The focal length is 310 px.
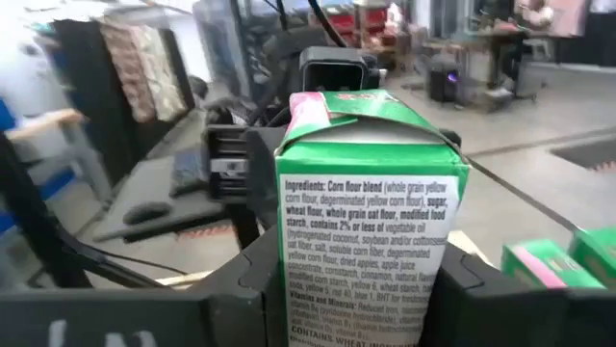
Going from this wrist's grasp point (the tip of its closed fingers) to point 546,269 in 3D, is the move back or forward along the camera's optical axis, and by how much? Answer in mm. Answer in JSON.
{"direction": "forward", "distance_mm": 137}

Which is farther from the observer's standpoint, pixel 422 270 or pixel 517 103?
pixel 517 103

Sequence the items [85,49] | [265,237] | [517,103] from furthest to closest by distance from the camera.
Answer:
[517,103] > [85,49] > [265,237]

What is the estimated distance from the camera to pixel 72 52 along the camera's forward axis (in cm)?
285.2

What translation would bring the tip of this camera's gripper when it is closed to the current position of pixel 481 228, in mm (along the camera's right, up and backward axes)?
(1061, -322, -1834)

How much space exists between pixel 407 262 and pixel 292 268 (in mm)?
26

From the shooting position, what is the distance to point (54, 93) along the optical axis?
3226mm

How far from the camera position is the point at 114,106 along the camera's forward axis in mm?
3302

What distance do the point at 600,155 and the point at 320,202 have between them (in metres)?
3.418

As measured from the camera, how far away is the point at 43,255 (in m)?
0.474

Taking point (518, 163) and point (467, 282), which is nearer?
point (467, 282)

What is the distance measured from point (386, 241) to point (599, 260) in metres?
0.312

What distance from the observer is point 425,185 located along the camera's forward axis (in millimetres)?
61

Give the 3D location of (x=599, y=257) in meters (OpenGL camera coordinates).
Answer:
(0.248, -0.071, -0.265)

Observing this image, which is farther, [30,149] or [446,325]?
[30,149]

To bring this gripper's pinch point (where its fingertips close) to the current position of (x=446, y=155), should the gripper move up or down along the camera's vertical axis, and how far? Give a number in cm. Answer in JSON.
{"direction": "up", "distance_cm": 2.2}

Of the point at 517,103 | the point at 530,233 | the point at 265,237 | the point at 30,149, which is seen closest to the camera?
the point at 265,237

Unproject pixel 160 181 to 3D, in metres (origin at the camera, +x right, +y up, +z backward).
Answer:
(-0.526, -0.023, -1.070)

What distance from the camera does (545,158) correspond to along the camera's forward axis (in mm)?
2599

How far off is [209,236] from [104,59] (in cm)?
237.2

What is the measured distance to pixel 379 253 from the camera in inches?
2.65

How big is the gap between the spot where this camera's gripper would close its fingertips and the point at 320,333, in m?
0.039

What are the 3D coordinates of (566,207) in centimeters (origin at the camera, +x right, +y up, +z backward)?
(167.0, -21.5, -201.1)

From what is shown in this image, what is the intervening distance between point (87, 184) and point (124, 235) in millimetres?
2651

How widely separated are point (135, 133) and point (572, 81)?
5.867 m

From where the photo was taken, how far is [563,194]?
2149 mm

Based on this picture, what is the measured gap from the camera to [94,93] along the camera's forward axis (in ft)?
10.027
